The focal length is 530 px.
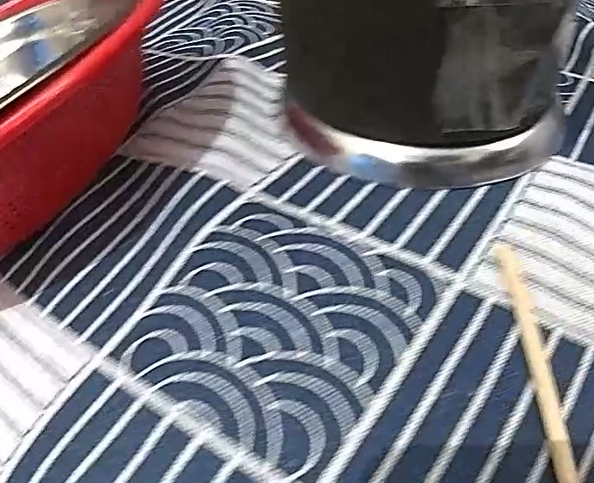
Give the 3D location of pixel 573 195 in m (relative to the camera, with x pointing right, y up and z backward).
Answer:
(0.093, 0.020, -0.164)

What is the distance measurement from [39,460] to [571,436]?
0.141m

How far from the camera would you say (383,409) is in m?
0.122

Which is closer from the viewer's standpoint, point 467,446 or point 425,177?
point 467,446

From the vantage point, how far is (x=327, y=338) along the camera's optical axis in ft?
0.452

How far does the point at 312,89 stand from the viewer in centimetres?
17.8

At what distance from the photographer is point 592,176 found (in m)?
0.171

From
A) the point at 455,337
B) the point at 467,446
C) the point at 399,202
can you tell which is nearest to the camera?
the point at 467,446

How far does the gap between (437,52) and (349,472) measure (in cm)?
11.5

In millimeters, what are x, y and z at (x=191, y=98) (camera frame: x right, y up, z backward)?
(-48, 66, -231)

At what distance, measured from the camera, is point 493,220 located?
0.160 metres

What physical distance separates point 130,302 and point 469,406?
4.05 inches

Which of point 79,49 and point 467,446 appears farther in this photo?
point 79,49

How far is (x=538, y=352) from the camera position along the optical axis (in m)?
0.126

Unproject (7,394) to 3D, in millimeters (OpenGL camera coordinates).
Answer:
(-90, -41, -141)

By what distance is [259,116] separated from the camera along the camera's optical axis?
213 mm

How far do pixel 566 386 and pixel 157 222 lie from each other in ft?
0.449

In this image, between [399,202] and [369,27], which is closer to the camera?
[369,27]

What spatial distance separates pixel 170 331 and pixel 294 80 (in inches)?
3.86

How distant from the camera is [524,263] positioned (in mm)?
148

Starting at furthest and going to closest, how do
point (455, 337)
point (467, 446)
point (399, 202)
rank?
point (399, 202) → point (455, 337) → point (467, 446)

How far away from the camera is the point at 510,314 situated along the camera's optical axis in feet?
0.444
